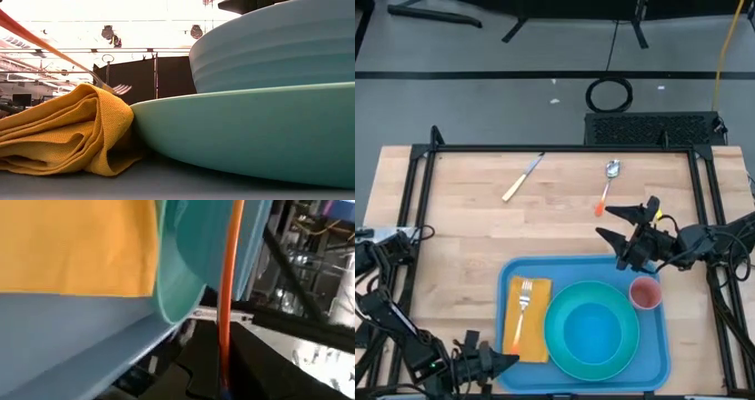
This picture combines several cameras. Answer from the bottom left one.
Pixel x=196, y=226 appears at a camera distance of 23.2 centimetres.
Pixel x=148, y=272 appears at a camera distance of 17.2 centimetres.
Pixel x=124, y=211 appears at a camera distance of 15.7 centimetres.
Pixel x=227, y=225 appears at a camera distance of 21.4 centimetres.
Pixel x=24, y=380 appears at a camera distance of 16.3 centimetres.
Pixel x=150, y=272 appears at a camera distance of 17.3 centimetres.
